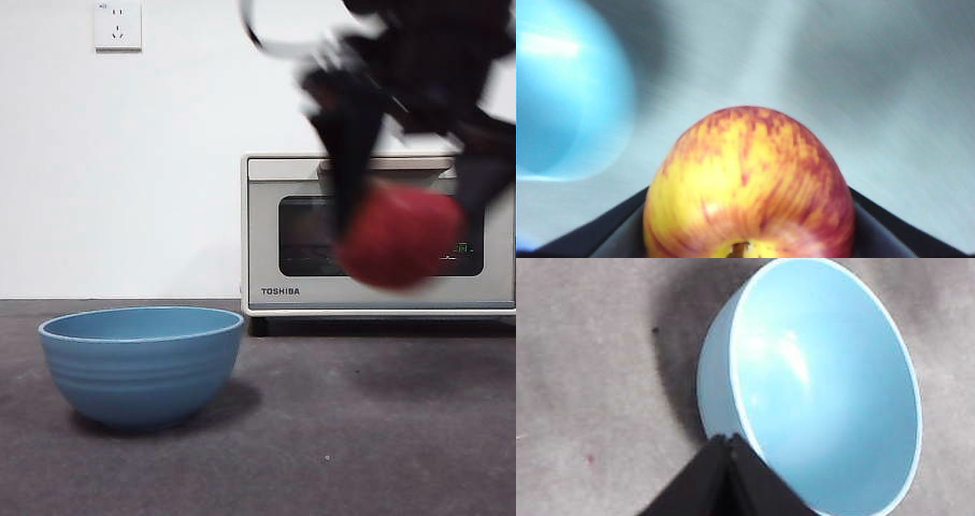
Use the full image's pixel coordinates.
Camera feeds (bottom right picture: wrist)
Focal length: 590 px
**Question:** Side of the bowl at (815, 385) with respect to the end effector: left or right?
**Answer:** Right

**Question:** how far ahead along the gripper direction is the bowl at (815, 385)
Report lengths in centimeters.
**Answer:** About 18.6 centimeters

